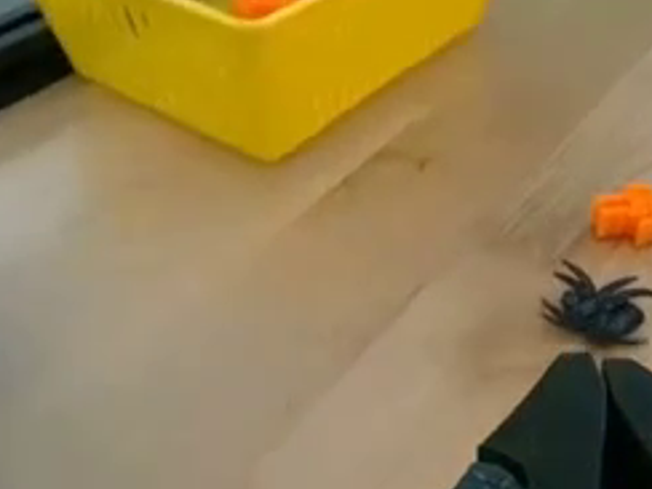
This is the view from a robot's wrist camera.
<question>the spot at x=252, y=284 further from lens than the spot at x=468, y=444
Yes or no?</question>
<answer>yes</answer>
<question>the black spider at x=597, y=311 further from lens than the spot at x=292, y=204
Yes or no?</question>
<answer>no</answer>
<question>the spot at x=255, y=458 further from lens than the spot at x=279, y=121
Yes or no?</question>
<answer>no</answer>
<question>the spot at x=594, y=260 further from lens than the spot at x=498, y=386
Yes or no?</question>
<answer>yes</answer>
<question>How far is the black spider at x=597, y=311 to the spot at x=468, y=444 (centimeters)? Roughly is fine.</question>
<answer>approximately 5 centimeters</answer>
